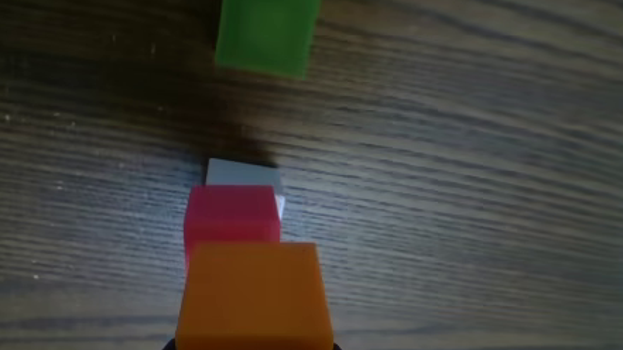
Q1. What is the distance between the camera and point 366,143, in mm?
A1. Somewhere near 174 mm.

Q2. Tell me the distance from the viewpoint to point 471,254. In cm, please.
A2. It's roughly 19.8 cm from the lens.

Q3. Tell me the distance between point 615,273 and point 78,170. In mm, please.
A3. roughly 226 mm

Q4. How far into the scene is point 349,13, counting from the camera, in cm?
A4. Around 15.8 cm.

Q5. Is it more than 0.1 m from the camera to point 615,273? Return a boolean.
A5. True

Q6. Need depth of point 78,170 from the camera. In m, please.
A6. Approximately 0.158 m.

